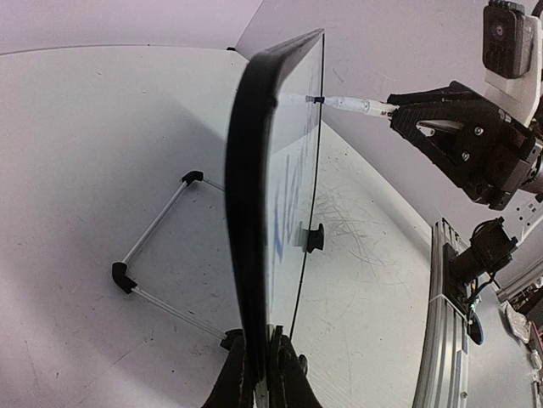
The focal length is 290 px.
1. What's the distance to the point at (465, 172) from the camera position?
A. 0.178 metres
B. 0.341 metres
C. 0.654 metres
A.
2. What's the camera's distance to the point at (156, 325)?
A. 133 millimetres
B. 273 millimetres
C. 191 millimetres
C.
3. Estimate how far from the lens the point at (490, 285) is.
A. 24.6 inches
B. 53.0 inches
A.
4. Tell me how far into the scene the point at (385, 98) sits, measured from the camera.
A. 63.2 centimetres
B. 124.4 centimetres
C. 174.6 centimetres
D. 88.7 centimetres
A.
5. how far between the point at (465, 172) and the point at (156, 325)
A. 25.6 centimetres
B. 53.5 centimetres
A.
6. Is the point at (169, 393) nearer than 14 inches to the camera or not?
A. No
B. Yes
B.
